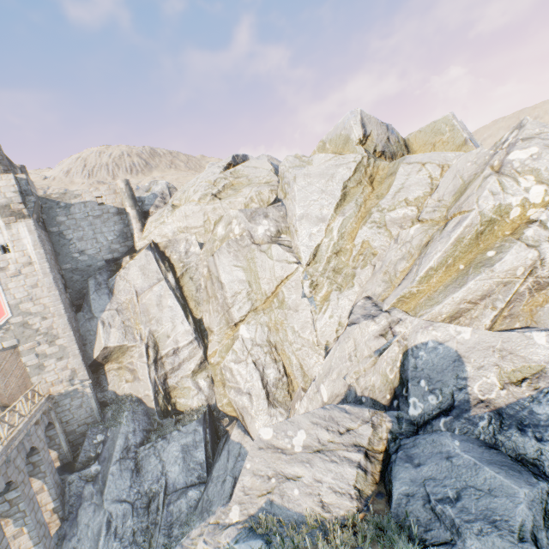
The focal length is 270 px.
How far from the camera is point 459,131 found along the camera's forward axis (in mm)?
17250

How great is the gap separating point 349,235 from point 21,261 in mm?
21280

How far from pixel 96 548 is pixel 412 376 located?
728 inches

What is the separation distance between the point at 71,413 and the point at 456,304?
78.8ft

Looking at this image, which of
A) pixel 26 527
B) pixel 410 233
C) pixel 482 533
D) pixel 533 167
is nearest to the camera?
pixel 482 533

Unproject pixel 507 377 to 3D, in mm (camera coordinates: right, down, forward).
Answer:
(5087, 2258, 5996)

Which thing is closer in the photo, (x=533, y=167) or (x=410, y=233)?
(x=533, y=167)

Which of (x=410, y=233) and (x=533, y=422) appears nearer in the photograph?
(x=533, y=422)

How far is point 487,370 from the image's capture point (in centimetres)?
634

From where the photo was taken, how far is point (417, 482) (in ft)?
17.9

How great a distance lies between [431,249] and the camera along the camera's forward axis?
9766mm

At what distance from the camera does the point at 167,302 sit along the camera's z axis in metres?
20.6

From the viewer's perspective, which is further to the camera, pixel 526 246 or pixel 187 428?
pixel 187 428

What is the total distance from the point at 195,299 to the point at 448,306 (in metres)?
17.1

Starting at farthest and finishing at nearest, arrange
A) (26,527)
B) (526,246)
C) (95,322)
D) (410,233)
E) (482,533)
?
(95,322) > (26,527) > (410,233) > (526,246) > (482,533)

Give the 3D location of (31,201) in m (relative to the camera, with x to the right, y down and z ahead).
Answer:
(-16.53, -4.98, 18.66)

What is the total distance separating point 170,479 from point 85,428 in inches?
330

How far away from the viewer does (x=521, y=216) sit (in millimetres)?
8273

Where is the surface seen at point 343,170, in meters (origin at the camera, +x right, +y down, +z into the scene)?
(4.07, -6.15, 16.19)

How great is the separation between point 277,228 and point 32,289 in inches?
670

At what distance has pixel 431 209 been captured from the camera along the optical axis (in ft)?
37.7

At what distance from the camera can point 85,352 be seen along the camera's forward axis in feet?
68.0

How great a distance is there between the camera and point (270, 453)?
22.6ft
